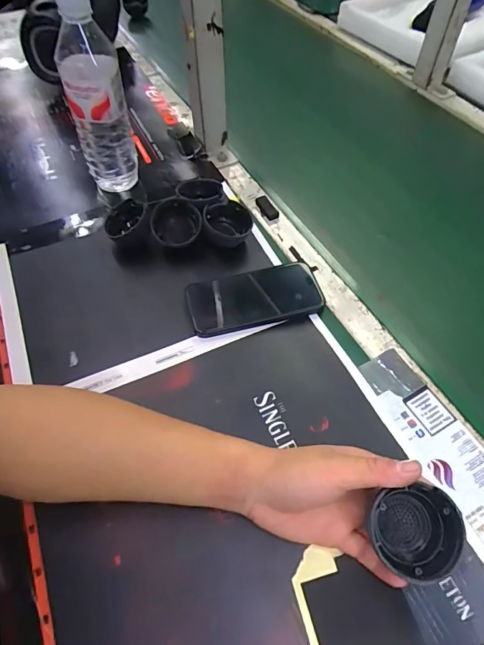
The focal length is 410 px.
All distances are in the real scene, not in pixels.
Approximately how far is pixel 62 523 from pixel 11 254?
322mm

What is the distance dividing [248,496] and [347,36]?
0.983 m

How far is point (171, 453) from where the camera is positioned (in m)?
0.319

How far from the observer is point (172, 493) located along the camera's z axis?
323mm

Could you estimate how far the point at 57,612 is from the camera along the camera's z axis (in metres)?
0.308

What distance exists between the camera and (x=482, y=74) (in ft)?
2.489

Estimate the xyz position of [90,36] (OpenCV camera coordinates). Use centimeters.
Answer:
(-15.8, -29.8, 42.5)

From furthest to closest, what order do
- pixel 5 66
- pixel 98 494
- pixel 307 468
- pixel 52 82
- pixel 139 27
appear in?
1. pixel 139 27
2. pixel 5 66
3. pixel 52 82
4. pixel 98 494
5. pixel 307 468

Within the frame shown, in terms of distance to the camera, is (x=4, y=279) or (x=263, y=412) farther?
(x=4, y=279)

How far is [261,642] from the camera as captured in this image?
29.5 centimetres

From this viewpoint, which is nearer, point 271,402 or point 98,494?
point 98,494

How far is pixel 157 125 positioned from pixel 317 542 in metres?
0.645

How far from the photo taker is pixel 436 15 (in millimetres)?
663

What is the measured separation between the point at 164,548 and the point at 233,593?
0.204 ft

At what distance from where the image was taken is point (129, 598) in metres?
0.310

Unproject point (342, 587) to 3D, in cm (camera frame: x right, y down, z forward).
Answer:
(7.6, 20.1, 31.4)

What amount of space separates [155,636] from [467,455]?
0.289 m

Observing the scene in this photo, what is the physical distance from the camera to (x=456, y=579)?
313 millimetres

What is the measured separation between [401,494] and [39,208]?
0.541 meters

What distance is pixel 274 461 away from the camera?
0.309 m

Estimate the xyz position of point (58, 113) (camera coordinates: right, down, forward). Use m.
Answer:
(-0.312, -0.357, 0.696)

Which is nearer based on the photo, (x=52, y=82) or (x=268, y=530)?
(x=268, y=530)

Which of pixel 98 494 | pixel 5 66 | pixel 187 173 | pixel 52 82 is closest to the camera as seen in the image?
pixel 98 494
